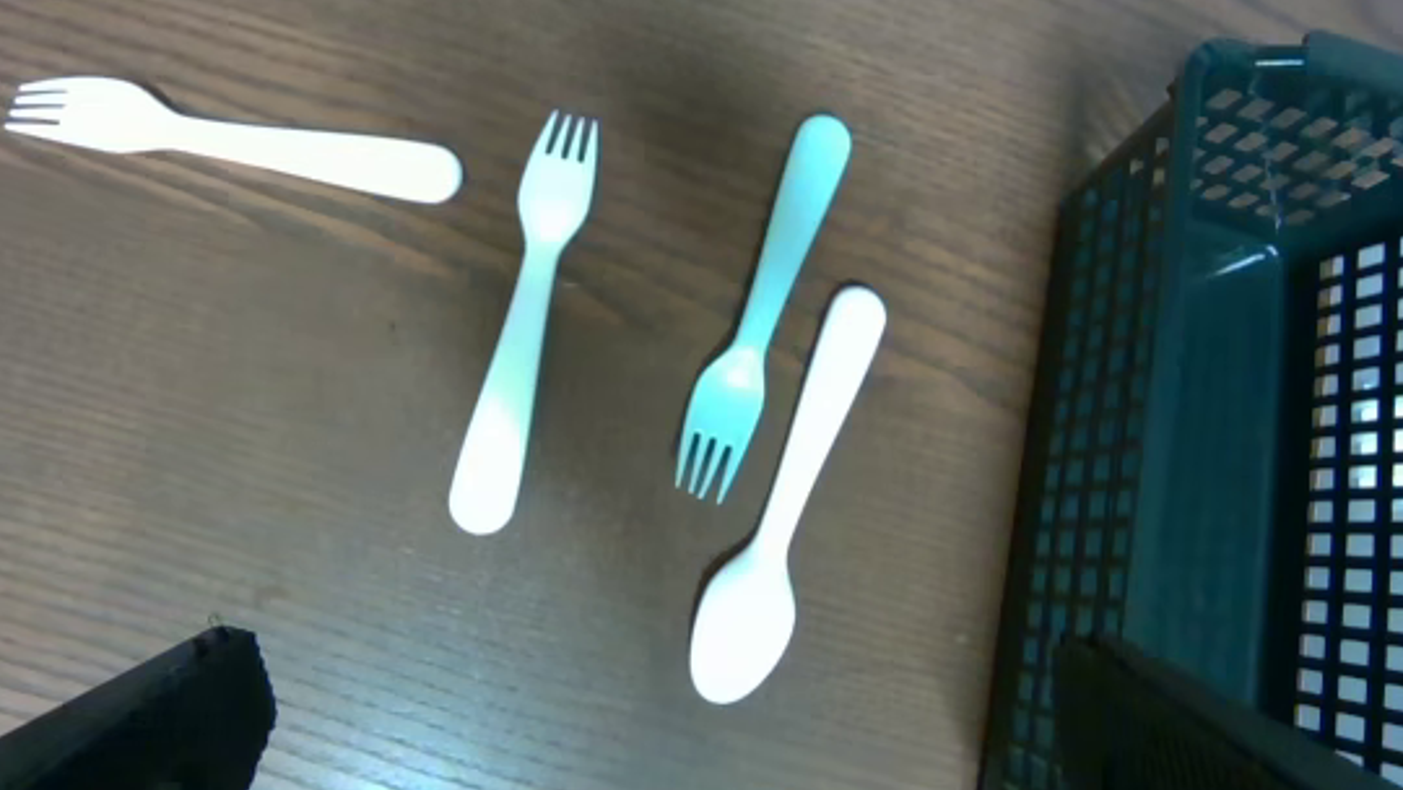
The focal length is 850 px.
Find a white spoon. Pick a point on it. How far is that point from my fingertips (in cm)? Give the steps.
Where the fingertips would meet: at (642, 676), depth ≈ 9.5 cm
White spoon: at (744, 611), depth ≈ 29.3 cm
Forward = object depth − fingertip depth = 29.3 − 9.5 = 19.8 cm
Right of the fingertips ≈ 3.3 cm
Down from the fingertips ≈ 4.8 cm
Distance = √(forward² + right² + down²) = √(19.8² + 3.3² + 4.8²) = 20.6 cm
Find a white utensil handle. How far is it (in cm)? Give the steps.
Pixel: (856, 323)
Edges: (769, 552), (868, 289)
Size in the image = √((868 − 769)² + (552 − 289)²) = 281 px
Physical size ≈ 10.6 cm
Depth = focal length × physical size / size in the image = 850 × 10.6 / 281 = 32.1 cm
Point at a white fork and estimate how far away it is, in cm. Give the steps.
Pixel: (87, 113)
Edges: (17, 96), (457, 184)
Size in the image = √((457 − 17)² + (184 − 96)²) = 449 px
Physical size ≈ 15.9 cm
Depth = focal length × physical size / size in the image = 850 × 15.9 / 449 = 30.1 cm
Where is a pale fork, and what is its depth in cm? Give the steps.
Pixel: (554, 193)
Edges: (477, 534), (573, 116)
Size in the image = √((573 − 477)² + (534 − 116)²) = 429 px
Physical size ≈ 16.1 cm
Depth = focal length × physical size / size in the image = 850 × 16.1 / 429 = 31.9 cm
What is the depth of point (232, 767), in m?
0.091
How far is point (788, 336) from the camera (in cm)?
32.1
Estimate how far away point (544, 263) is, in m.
0.311
